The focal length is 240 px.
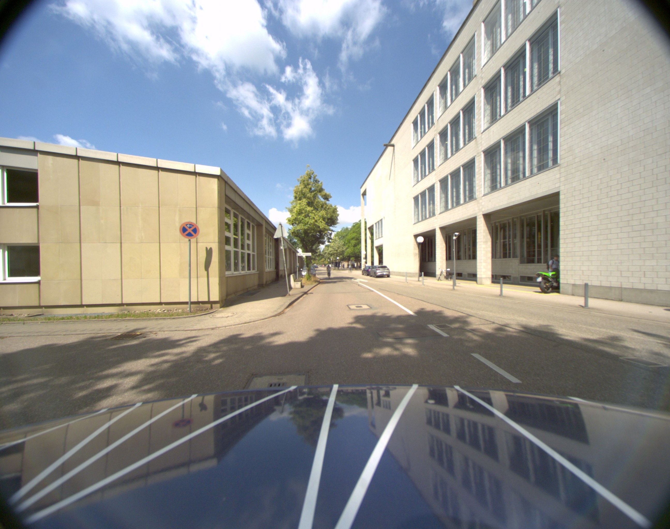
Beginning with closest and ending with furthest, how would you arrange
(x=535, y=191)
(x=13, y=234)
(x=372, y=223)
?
1. (x=13, y=234)
2. (x=535, y=191)
3. (x=372, y=223)

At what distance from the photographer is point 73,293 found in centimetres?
785

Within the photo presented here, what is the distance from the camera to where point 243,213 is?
1182 centimetres

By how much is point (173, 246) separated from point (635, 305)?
51.9ft

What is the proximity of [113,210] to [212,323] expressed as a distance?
5.25 meters

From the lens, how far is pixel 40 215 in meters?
7.71

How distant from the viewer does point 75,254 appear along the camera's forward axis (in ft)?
25.7

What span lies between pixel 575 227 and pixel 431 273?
1783 centimetres

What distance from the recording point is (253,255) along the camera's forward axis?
15295 mm

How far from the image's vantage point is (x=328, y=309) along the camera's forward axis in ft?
29.6

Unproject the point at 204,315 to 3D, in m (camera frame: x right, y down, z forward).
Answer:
(-4.51, 1.64, 8.02)

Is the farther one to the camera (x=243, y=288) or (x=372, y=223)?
(x=372, y=223)

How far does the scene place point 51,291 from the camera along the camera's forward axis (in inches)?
307

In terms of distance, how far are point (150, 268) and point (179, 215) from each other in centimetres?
207

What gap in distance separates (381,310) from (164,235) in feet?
26.1

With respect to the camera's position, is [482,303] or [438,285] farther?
[438,285]

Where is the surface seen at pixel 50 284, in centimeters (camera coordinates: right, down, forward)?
(-943, 57, 777)

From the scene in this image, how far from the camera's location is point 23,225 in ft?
25.1

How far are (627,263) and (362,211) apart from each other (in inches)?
1830

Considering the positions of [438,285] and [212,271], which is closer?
[212,271]

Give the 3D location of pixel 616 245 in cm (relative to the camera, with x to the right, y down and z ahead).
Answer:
(1035, -79, 870)

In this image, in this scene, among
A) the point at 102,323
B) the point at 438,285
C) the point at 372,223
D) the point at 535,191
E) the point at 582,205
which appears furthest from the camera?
the point at 372,223

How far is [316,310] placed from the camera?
8.93 meters
